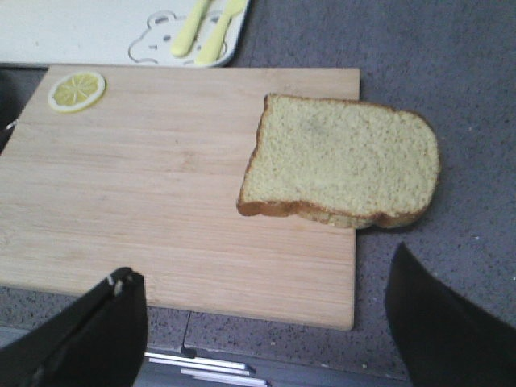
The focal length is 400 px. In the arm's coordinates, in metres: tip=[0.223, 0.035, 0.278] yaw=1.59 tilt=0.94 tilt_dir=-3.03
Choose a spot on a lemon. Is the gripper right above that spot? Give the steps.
Lemon: pixel (79, 89)
Where the gripper would land: (297, 373)
Error right in the image ≈ -0.200 m
Error up in the image ≈ 0.263 m
Image right, in the arm's axes = (cos(yaw), sin(yaw)) = (cos(1.59), sin(1.59)) = (-0.019, 1.000)
Image up, in the arm's axes = (-sin(yaw), cos(yaw)) = (-1.000, -0.019)
Move = error right * image right + error up * image up = -0.200 * (-0.019, 1.000) + 0.263 * (-1.000, -0.019) = (-0.259, -0.205) m
Goal = tip + move = (0.223, 0.035) + (-0.259, -0.205) = (-0.036, -0.170) m
Length of the move = sqrt((-0.259)^2 + (-0.205)^2) = 0.330 m
Lined up (within 0.02 m)? 0.330 >= 0.02, so no
